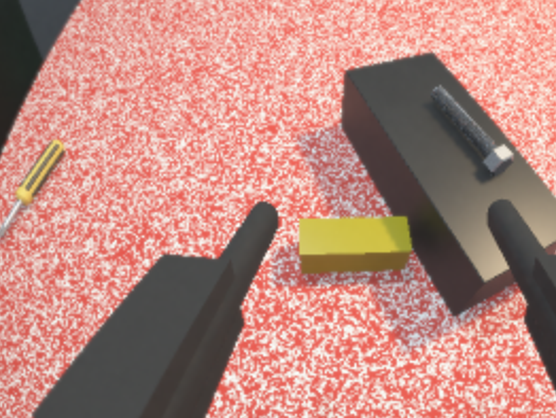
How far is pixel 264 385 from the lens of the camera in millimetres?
258

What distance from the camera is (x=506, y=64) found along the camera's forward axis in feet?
1.332

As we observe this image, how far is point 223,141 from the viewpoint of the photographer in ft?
1.208

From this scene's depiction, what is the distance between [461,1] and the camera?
48.4 centimetres

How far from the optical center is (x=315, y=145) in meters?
0.359

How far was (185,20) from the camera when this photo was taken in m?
0.478

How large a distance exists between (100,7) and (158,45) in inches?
6.31

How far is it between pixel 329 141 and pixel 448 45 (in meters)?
0.210

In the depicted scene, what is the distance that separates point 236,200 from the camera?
0.334m

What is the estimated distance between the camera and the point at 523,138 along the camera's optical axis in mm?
346

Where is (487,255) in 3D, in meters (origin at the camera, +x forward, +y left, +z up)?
(0.220, -0.119, -0.031)

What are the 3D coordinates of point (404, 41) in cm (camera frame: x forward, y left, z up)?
(43.4, -14.2, 19.3)
